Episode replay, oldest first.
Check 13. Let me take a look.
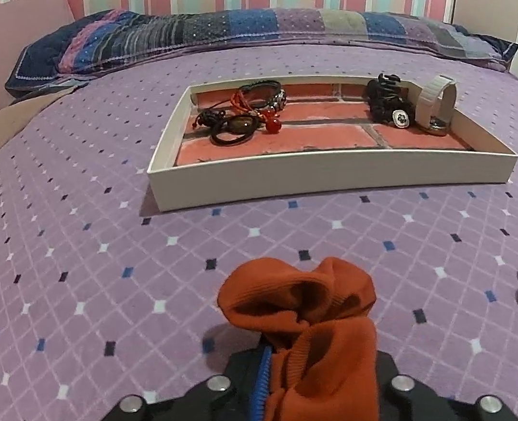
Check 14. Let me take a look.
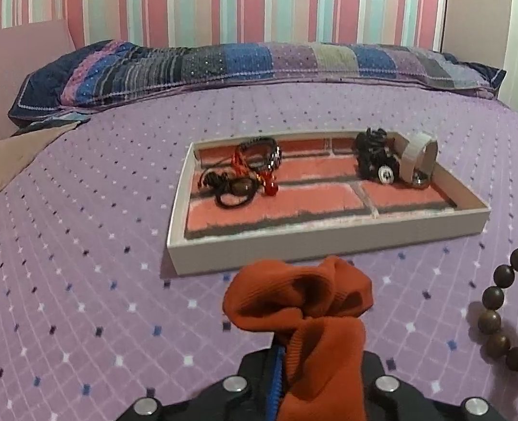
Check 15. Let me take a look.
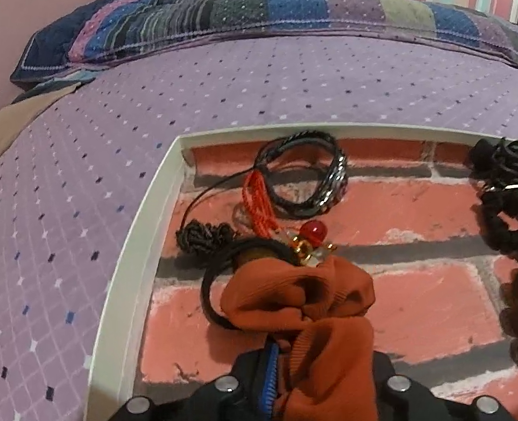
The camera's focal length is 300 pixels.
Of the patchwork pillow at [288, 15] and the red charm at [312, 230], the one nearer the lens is the red charm.
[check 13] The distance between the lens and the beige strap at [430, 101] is 279 millimetres.
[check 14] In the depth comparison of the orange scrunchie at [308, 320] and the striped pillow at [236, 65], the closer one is the orange scrunchie.
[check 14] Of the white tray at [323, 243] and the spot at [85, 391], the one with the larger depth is the white tray at [323, 243].
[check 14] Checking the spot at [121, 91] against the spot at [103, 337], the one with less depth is the spot at [103, 337].
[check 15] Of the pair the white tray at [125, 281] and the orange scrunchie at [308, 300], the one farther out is the white tray.
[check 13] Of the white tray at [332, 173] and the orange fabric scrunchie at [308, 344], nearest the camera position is the orange fabric scrunchie.
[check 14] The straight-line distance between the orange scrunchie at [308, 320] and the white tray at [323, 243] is 160 millimetres.
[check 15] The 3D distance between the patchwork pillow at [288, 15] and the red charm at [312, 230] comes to 766 millimetres.
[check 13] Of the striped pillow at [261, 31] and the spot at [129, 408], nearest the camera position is the spot at [129, 408].
